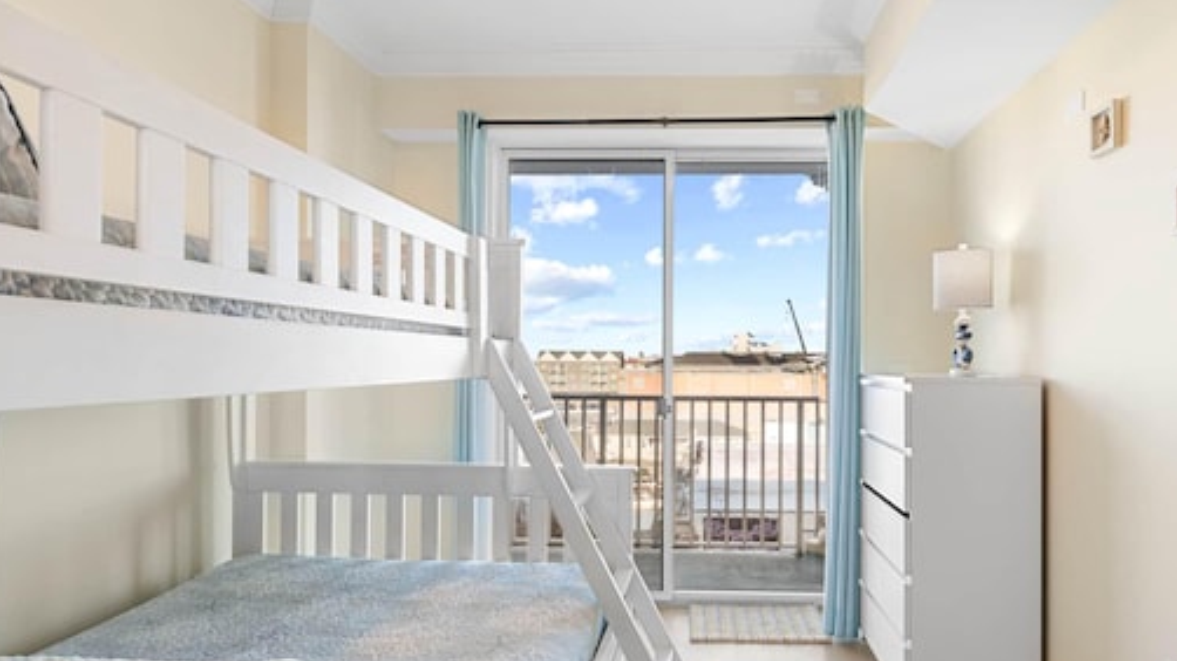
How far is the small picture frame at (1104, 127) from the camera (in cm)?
235.0
